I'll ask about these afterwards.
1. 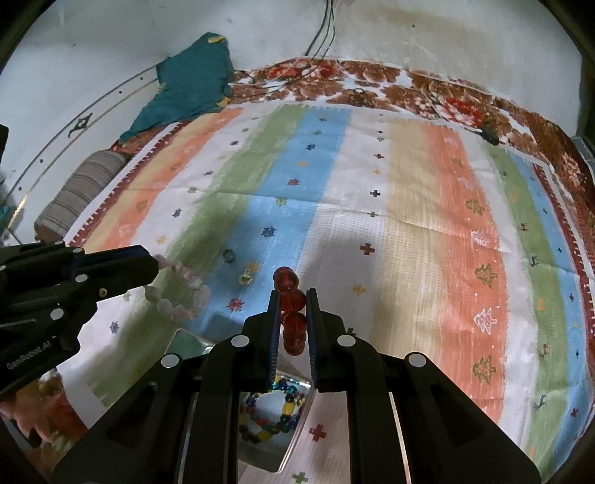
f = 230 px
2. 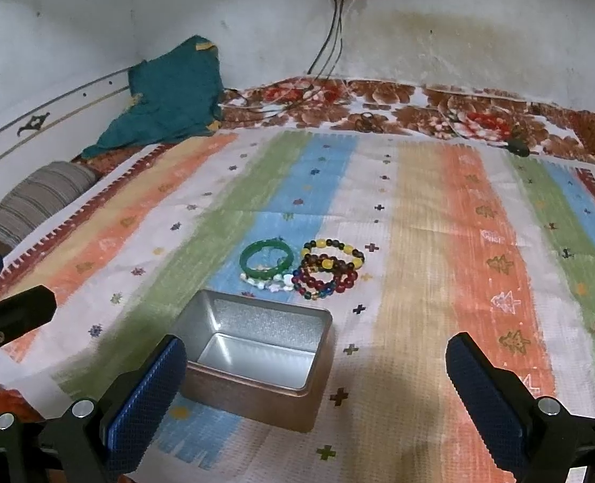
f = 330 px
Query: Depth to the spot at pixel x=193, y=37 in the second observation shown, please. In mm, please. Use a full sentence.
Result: The spot at pixel x=193, y=37 in the second observation shown has a depth from the camera of 1091 mm.
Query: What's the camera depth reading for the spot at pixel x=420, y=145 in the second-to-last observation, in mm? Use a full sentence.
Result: The z-distance from the camera to the spot at pixel x=420, y=145 in the second-to-last observation is 425 mm.
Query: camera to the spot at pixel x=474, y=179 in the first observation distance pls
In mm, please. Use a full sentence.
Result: The spot at pixel x=474, y=179 in the first observation is at a depth of 355 mm.
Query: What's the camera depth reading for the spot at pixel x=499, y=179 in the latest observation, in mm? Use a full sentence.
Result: Measured from the camera, the spot at pixel x=499, y=179 in the latest observation is 597 mm away.
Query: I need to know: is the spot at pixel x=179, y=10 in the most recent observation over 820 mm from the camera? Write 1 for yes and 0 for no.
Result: 1
